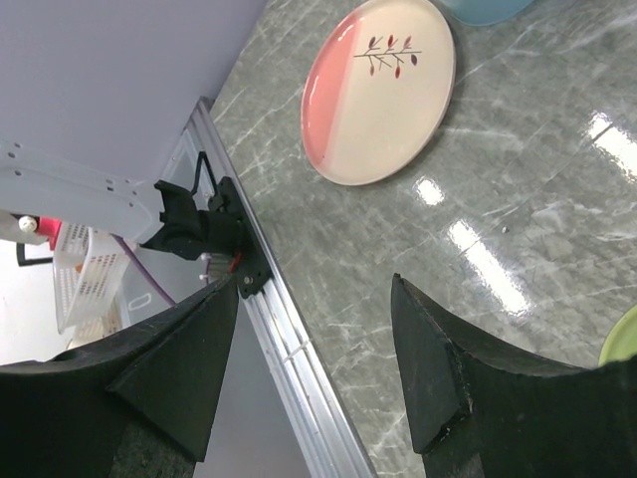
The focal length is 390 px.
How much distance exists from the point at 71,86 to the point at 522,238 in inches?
26.83

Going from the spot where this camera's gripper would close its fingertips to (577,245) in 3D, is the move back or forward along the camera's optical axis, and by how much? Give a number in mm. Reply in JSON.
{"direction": "forward", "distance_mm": 142}

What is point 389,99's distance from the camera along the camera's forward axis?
1.360 ft

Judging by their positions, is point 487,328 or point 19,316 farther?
point 19,316

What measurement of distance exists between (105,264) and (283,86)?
0.636m

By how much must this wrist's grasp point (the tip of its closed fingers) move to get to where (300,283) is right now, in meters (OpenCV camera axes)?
(-0.028, 0.041, 0.354)

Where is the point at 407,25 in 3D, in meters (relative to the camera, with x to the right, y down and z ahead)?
(0.085, -0.220, 0.405)

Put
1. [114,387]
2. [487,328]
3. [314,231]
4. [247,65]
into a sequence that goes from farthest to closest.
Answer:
1. [247,65]
2. [314,231]
3. [487,328]
4. [114,387]

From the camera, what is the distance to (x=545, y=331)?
0.988ft

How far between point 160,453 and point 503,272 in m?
0.306

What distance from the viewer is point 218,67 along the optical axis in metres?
0.694

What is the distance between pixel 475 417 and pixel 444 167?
335 mm

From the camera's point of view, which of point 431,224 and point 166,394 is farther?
point 431,224

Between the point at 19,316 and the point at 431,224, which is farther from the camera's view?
the point at 19,316

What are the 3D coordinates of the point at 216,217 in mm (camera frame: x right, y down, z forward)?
(-156, -28, 561)

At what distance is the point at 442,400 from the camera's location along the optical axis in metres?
0.081

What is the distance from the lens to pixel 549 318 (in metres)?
0.300

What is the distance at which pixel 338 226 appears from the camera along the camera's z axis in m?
0.463

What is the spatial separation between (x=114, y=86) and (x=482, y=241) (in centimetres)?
62.8

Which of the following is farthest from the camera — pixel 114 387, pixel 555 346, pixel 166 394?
pixel 555 346

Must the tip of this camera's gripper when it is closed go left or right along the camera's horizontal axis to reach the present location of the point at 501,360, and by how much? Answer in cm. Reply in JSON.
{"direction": "right", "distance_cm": 3.8}

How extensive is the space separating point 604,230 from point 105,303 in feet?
3.448

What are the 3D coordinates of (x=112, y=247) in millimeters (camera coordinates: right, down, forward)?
(-453, 23, 828)

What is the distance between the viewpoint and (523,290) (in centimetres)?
31.5

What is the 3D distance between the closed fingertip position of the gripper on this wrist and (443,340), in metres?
0.071

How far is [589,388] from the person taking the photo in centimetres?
4.0

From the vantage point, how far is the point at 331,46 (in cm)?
47.9
